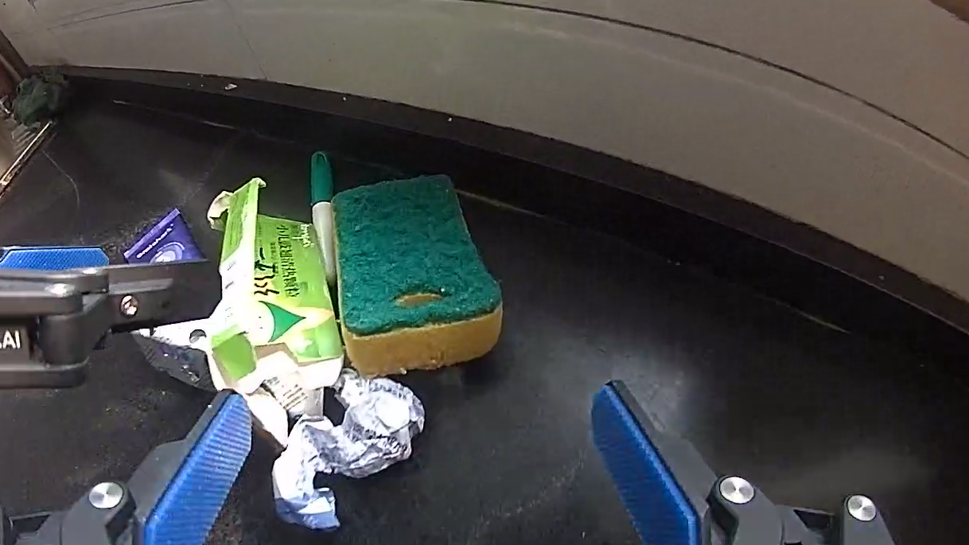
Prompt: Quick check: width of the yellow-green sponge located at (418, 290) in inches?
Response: Somewhere near 2.4 inches.

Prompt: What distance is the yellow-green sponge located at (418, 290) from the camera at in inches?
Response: Somewhere near 7.8 inches.

